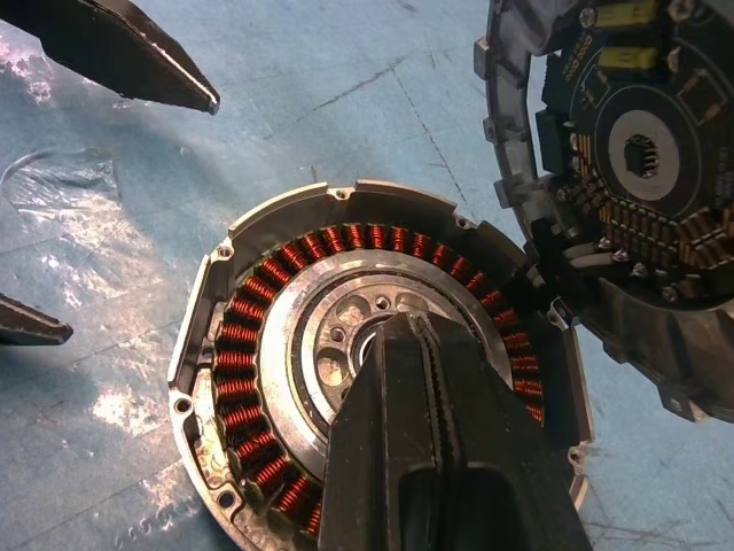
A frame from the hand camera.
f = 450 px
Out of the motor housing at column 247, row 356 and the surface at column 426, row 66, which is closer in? The motor housing at column 247, row 356.
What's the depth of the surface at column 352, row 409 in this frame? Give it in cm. 6.8cm.
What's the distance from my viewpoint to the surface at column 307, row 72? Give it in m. 0.199m.
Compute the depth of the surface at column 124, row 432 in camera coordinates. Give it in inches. 4.3in.
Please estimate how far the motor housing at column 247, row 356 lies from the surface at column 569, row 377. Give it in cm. 7.7cm.
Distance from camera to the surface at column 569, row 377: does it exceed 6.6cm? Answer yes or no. Yes.
